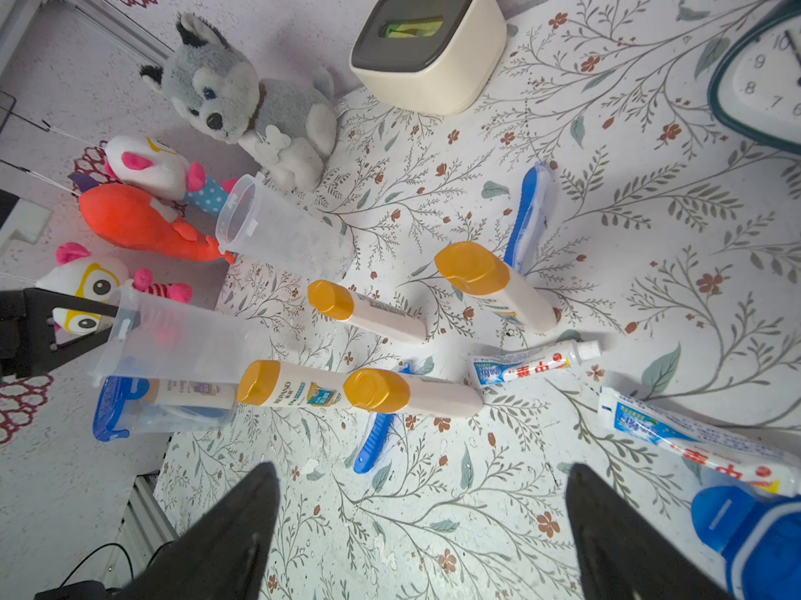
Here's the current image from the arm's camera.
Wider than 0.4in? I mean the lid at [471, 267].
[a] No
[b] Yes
b
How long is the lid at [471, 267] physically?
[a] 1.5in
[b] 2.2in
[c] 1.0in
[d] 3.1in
a
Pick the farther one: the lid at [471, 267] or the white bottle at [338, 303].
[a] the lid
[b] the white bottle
b
